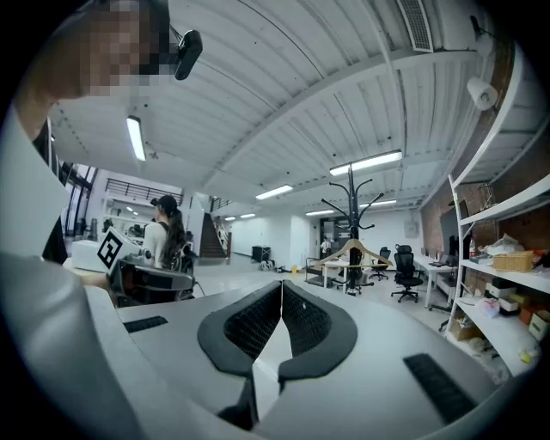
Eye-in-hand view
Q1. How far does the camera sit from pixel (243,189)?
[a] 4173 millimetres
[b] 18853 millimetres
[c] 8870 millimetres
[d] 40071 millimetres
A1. a

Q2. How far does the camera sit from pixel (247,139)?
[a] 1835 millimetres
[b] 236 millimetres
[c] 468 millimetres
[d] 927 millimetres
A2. a

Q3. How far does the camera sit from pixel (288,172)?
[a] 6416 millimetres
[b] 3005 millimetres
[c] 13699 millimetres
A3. b

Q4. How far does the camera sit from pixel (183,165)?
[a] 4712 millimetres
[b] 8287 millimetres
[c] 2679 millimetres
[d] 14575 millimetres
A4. c

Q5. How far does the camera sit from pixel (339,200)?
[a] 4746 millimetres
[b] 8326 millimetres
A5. a

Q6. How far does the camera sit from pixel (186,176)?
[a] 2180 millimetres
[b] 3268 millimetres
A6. b

